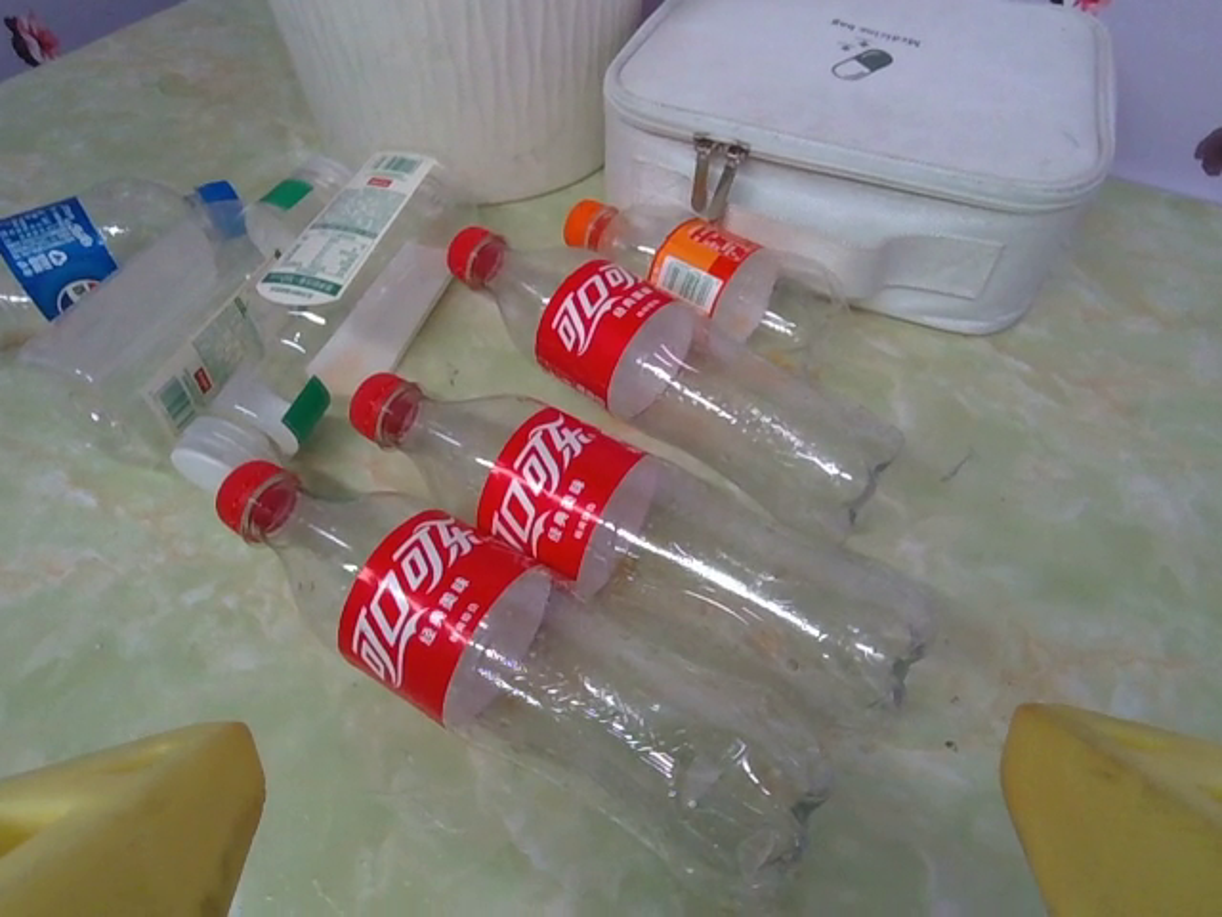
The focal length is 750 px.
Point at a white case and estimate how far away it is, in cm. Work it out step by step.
Pixel: (930, 138)
Opposite edges: (608, 167), (1108, 167)
Apparent size = 1108 - 608 = 500 px
Real size ≈ 24.6 cm
Depth = focal length * real size / apparent size = 750 * 24.6 / 500 = 36.9 cm
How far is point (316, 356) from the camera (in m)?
0.33
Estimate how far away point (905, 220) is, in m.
0.36
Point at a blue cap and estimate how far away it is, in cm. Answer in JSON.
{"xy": [218, 195], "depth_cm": 40.4}
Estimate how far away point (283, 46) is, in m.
0.61
